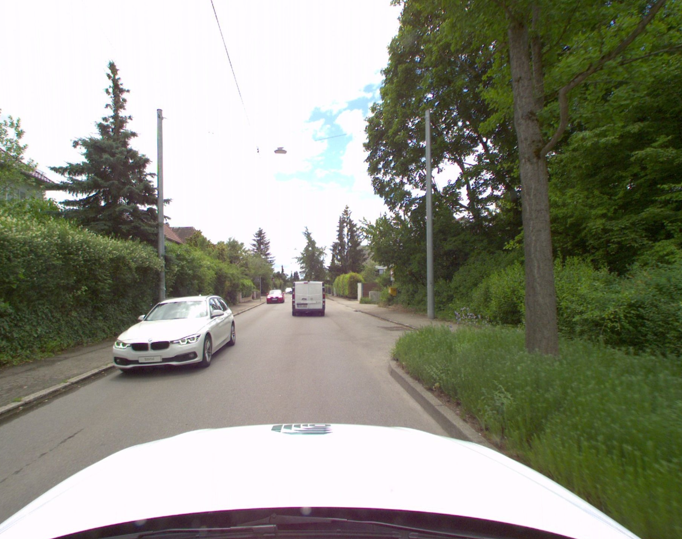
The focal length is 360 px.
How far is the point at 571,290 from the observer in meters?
9.59

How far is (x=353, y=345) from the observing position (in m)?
9.46

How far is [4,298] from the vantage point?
679cm

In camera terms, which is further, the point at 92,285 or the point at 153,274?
the point at 153,274

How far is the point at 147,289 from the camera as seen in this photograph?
44.1ft

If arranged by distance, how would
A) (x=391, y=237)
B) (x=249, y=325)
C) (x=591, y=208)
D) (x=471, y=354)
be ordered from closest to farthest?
(x=471, y=354) → (x=591, y=208) → (x=249, y=325) → (x=391, y=237)

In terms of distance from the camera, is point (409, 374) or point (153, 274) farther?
point (153, 274)

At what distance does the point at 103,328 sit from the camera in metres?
10.5

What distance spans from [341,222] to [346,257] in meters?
6.38

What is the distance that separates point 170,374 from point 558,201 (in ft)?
36.7

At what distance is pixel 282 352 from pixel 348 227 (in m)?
56.8

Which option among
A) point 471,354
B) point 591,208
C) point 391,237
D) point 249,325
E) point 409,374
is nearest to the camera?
point 471,354

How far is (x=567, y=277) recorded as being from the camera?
33.4ft

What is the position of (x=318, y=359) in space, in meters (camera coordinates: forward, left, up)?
(7.65, 0.51, -1.88)

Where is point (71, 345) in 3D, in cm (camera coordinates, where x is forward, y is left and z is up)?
(867, 706, -196)

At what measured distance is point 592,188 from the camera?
1272cm

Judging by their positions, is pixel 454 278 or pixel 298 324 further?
pixel 454 278

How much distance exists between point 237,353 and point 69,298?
505 cm

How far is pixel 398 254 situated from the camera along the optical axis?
74.7ft

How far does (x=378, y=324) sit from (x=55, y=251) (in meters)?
11.6

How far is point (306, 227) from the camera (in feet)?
222

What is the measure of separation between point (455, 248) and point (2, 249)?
1684cm

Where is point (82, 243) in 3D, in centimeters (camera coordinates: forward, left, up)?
(897, 691, 70)
